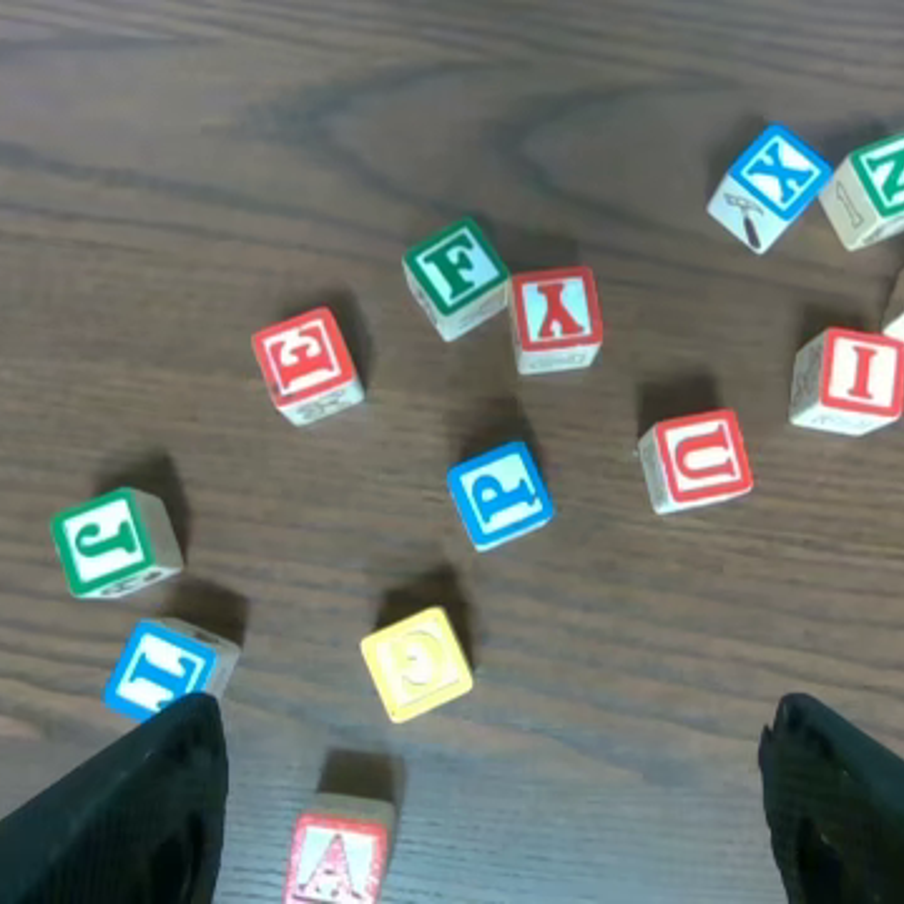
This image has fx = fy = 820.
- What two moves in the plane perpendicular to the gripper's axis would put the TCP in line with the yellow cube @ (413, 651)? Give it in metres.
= 0.025 to the left, 0.109 down
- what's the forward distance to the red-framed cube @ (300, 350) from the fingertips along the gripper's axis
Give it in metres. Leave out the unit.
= 0.208
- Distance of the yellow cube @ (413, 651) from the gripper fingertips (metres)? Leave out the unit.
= 0.185
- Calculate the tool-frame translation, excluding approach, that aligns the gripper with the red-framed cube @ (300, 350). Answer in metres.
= 0.067 to the left, 0.023 down
